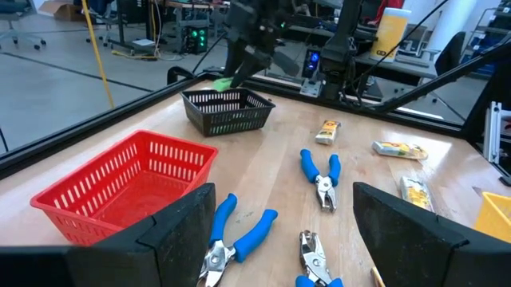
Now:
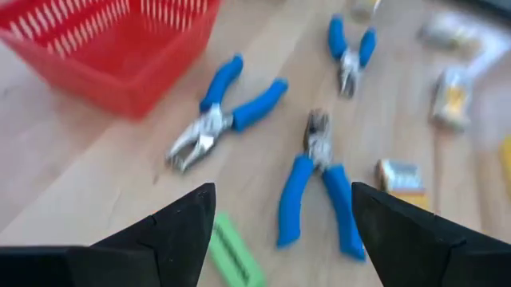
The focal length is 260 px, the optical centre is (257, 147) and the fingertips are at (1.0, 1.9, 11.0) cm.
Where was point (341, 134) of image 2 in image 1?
[331, 246]
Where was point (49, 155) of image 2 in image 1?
out of view
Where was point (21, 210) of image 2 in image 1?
out of view
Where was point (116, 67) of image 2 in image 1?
[124, 216]
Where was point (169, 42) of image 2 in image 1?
[174, 191]
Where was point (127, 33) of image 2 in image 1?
[137, 187]
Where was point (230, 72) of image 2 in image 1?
[227, 210]
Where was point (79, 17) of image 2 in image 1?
[102, 184]
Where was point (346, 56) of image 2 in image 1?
[320, 180]
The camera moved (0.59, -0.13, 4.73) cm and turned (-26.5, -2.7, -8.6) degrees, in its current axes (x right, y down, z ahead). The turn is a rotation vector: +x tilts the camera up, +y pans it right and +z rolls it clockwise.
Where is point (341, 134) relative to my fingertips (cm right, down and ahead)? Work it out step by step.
Same point in image 1: (331, 246)
Lens distortion: small
With the camera's turn undone = (331, 246) rotated by (26.5, 2.7, 8.6) degrees = (333, 132)
Disparity in x = 333 - 341 = -8 px, too small to triangulate
Depth ~ 26.4 cm
Right of the camera = (x - centre x) * depth / focal length = (341 - 257) * 26.4 / 260 = 8.5 cm
Down from the camera = (y - centre y) * depth / focal length = (134 - 147) * 26.4 / 260 = -1.3 cm
Offset = (right, down, depth) - fingertips = (8.5, -1.3, 26.4) - (1.0, 1.9, 11.0) = (7.5, -3.2, 15.4) cm
Between the fingers? no
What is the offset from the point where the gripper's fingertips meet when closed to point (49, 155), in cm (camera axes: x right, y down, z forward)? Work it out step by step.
Same point in image 1: out of view, so can't triangulate
Depth ~ 19.3 cm
Right of the camera ~ -15.7 cm
Down from the camera ~ 0.6 cm
Offset = (right, down, depth) - fingertips = (-15.7, 0.6, 19.3) - (1.0, 1.9, 11.0) = (-16.7, -1.3, 8.3) cm
Between the fingers? no
